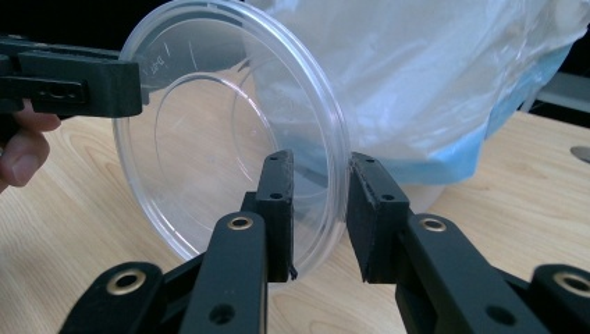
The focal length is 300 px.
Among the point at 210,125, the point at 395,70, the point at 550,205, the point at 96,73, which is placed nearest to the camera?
the point at 96,73

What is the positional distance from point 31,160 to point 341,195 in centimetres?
15.8

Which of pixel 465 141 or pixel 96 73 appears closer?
pixel 96 73

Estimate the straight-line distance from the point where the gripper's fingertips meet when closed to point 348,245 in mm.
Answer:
144

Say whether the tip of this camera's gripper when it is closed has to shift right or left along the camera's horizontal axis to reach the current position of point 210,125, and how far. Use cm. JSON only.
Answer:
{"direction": "left", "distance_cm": 5.0}

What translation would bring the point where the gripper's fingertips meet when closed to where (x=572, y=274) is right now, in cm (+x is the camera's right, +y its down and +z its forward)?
(4.5, 1.5, -5.4)

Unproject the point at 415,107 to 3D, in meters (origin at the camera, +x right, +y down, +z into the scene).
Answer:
(0.068, -0.033, 0.171)

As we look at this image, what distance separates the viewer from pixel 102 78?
0.112 metres

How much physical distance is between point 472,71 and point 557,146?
315mm

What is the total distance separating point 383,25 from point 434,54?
0.033 metres

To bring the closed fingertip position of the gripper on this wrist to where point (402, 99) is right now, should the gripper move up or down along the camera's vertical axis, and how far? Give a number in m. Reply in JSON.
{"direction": "up", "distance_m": 0.045}

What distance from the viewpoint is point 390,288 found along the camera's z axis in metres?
0.212

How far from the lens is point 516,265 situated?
0.231m

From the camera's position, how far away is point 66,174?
30.1 centimetres

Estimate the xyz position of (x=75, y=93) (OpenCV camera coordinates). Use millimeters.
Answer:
(-88, -29, 120)

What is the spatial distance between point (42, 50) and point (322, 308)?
0.204 meters

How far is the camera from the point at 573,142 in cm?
38.5

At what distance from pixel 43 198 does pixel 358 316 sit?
0.289 metres

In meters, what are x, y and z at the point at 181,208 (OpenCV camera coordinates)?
(-0.062, 0.023, 0.166)

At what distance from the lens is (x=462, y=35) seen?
16.1 cm

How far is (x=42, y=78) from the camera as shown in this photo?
0.382 ft

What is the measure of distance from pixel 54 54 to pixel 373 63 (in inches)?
5.97

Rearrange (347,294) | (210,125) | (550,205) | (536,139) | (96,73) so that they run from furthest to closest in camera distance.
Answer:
1. (536,139)
2. (550,205)
3. (347,294)
4. (210,125)
5. (96,73)

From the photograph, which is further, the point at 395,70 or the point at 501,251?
the point at 501,251

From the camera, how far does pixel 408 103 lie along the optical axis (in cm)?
17.1

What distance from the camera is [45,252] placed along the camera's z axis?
227mm

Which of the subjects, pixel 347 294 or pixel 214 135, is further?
pixel 347 294
